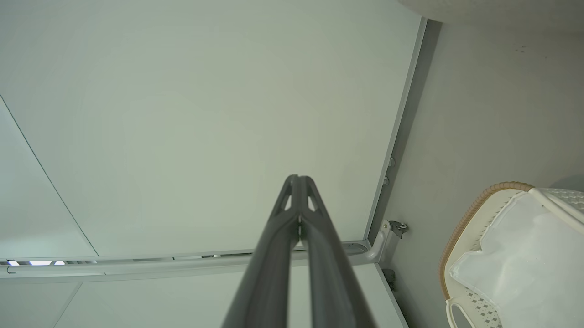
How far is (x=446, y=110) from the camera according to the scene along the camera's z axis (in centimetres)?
60.8

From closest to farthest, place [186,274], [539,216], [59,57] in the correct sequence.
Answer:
1. [539,216]
2. [59,57]
3. [186,274]

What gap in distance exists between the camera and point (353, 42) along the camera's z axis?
59.3 cm

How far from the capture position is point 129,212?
2.639 ft

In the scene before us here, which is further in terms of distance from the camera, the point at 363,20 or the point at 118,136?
the point at 118,136

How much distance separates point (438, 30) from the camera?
0.617 m

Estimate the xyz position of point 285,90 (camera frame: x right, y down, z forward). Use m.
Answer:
(-0.019, -0.208, 0.645)

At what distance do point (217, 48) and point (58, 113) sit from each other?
49.2cm

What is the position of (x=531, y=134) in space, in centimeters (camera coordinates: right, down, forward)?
(44.6, -5.4, 40.0)

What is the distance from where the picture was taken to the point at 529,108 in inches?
15.83

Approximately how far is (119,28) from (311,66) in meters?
0.487

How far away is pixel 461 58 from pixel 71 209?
4.283ft

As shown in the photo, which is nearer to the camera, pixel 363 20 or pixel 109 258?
pixel 363 20

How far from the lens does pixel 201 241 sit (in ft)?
2.991

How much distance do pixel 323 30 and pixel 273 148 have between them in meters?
0.367

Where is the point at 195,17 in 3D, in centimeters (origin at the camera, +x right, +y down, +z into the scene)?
(-23.6, -35.6, 53.6)

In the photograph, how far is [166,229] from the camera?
2.835ft

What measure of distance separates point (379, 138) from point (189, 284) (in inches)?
33.20

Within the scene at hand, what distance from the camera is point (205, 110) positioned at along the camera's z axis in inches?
25.55

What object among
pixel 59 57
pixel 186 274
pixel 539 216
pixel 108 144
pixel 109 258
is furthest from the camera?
pixel 109 258

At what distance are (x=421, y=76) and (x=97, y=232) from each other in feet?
4.196

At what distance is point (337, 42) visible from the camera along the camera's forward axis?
1.937ft

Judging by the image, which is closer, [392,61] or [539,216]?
[539,216]
